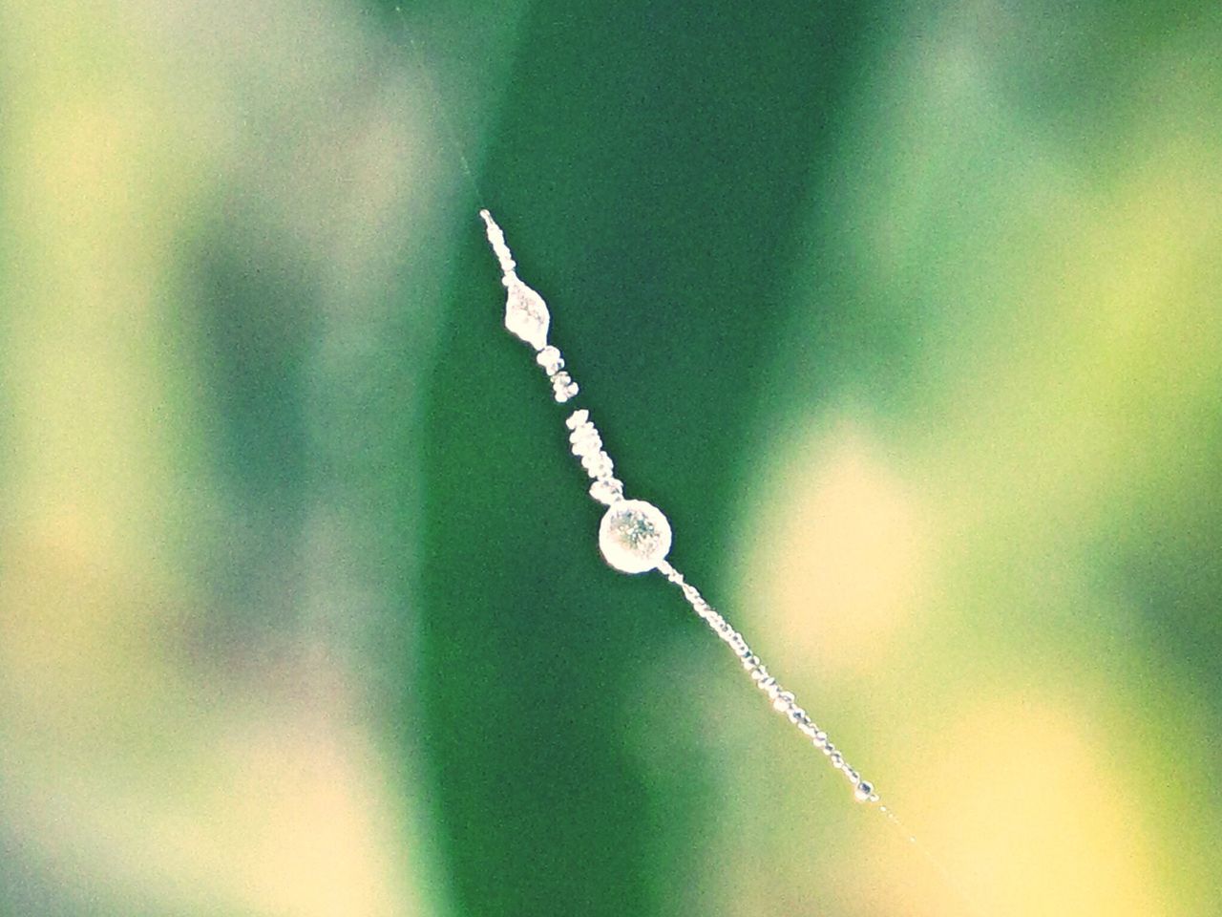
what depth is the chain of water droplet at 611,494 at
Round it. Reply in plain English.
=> About 5 cm.
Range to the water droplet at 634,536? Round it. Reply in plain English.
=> Close to 5 cm.
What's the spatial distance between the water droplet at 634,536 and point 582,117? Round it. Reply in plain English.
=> Around 1 cm.
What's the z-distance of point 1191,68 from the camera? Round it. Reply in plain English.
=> Roughly 5 cm.
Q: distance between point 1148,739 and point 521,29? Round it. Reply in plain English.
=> My estimate is 3 cm.
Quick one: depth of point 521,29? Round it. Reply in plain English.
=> 5 cm or so.
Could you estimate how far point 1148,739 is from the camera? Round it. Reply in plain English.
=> Depth: 5 cm.
